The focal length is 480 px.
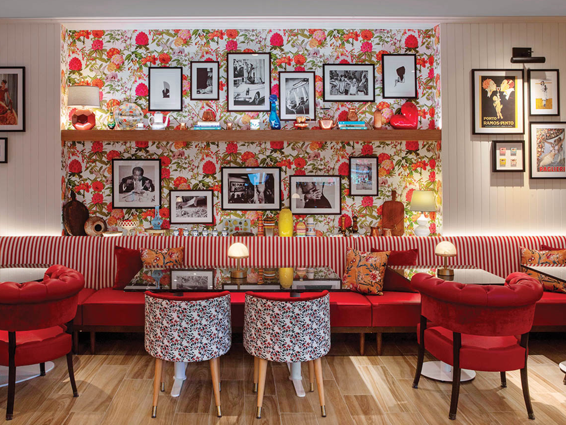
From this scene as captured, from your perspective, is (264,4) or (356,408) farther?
(264,4)

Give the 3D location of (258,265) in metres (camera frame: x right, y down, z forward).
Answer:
(-0.28, 0.59, 5.31)

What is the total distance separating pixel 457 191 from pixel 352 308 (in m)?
2.02

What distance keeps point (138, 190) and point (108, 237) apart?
0.71 metres

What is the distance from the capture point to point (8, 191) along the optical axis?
17.1 feet

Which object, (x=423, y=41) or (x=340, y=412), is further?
(x=423, y=41)

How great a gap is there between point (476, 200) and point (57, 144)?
15.7ft

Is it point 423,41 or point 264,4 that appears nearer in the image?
point 264,4

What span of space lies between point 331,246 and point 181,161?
204cm

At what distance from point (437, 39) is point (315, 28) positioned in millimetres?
1418

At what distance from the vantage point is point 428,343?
12.0 feet

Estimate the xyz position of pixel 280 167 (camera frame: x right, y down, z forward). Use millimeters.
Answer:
(-32, -543, 5707)

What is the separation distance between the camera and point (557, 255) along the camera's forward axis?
5.11m

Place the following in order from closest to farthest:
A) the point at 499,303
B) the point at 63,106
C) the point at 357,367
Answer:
the point at 499,303
the point at 357,367
the point at 63,106

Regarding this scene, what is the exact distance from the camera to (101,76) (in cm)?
553

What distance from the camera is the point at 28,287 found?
3051 millimetres

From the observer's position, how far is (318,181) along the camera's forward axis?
573cm

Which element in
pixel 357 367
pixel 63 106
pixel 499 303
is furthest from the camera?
pixel 63 106

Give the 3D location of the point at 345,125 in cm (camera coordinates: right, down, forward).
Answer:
(70, -100, 550)

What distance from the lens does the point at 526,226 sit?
5647 millimetres

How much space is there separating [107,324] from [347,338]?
241 centimetres

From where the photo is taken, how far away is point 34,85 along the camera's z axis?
5.19 meters

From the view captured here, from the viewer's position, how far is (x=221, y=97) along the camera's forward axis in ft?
18.6
